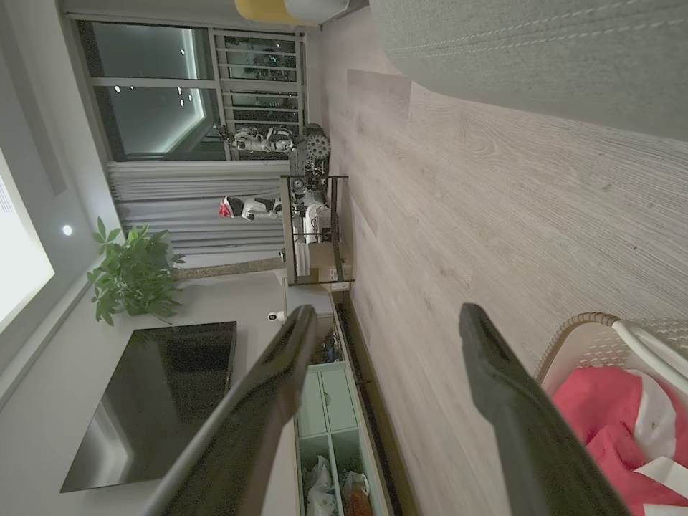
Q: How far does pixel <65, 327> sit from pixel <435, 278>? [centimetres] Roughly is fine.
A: 336 centimetres
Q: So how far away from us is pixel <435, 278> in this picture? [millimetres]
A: 1141 millimetres
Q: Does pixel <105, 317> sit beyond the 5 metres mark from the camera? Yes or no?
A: no
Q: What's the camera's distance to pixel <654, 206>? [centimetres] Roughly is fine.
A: 41 centimetres
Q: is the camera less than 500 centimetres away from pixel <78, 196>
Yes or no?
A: yes
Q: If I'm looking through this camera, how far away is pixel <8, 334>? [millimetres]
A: 2849 millimetres
